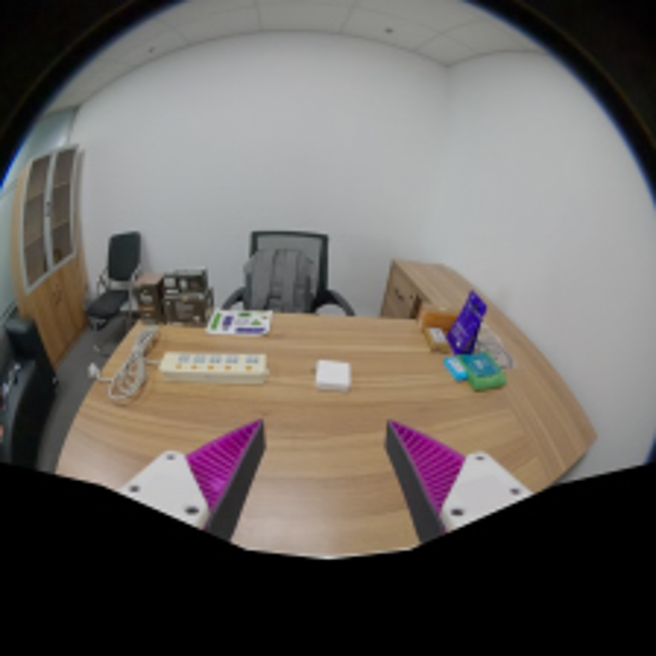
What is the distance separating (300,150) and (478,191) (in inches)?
46.54

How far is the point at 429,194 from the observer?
5.439 feet

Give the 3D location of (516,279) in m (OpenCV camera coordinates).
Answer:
(0.958, -0.241, 1.023)

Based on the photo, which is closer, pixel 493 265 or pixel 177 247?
pixel 493 265

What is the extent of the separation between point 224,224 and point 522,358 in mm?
1897

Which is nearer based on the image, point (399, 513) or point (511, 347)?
point (399, 513)

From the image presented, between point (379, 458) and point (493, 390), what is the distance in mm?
429

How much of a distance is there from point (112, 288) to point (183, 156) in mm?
1158

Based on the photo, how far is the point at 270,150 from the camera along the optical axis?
1.367m

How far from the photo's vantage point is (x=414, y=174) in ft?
5.126

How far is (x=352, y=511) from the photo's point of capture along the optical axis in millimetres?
338

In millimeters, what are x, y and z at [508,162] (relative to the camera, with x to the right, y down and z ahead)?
(995, -911, 901)

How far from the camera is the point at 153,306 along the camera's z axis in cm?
64.1

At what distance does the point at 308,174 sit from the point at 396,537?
6.028 feet

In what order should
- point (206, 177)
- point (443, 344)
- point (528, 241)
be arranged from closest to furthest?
point (443, 344), point (528, 241), point (206, 177)

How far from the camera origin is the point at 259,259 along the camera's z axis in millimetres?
1165

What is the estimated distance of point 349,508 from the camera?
34.2cm

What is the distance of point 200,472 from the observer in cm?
8.8

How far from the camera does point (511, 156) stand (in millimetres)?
861

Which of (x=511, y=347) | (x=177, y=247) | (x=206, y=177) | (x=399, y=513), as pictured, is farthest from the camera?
(x=177, y=247)

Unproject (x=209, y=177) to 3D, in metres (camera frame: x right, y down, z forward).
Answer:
(-0.813, -1.024, 1.388)

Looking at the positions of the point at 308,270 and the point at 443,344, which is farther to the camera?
the point at 308,270

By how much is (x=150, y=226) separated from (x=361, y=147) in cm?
164.1
